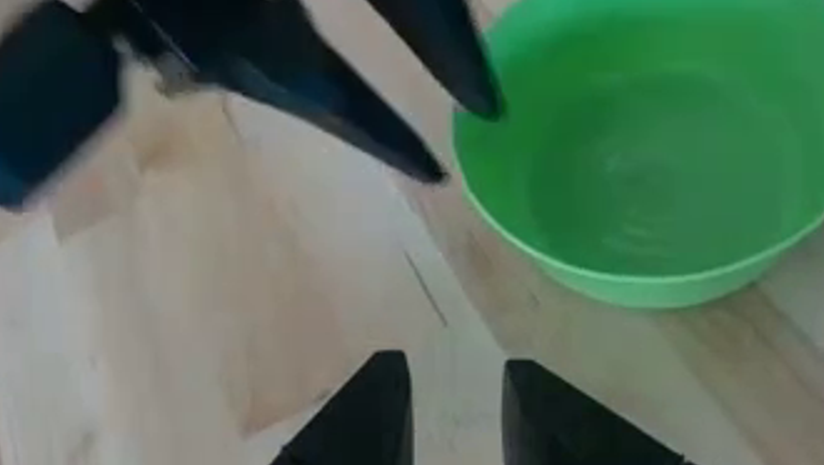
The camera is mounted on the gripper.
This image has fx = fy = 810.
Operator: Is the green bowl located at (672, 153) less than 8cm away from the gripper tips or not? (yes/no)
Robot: no
